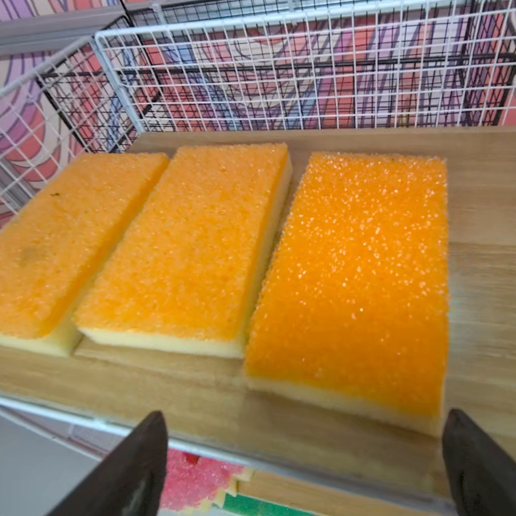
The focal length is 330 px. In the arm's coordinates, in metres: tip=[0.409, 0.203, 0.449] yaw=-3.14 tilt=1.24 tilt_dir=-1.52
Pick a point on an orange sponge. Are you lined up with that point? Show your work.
Orange sponge: at (350, 328)
Where the gripper would land if lowered vertically: (312, 447)
Gap right in the image ≈ 0.016 m
Gap up in the image ≈ 0.028 m
Image right, in the arm's axes = (cos(yaw), sin(yaw)) = (cos(-3.14), sin(-3.14)) = (-1.000, -0.002)
Image up, in the arm's axes = (-sin(yaw), cos(yaw)) = (0.002, -1.000)
Move = gap right × image right + gap up × image up = 0.016 × (-1.000, -0.002) + 0.028 × (0.002, -1.000) = (-0.016, -0.028) m
Target = tip + move = (0.409, 0.203) + (-0.016, -0.028) = (0.393, 0.175) m
Distance to move = √((-0.016)² + (-0.028)²) = 0.032 m
Lined up (within 0.02 m)? 0.032 ≥ 0.02, so no
